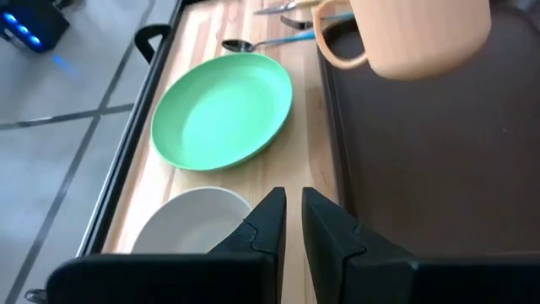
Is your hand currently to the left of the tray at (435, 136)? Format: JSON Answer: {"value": true}
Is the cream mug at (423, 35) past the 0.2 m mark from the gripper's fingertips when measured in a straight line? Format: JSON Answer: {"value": false}
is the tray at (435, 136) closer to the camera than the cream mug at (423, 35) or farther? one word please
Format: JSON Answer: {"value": "farther"}
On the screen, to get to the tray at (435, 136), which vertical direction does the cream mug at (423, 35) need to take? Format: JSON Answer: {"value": "down"}
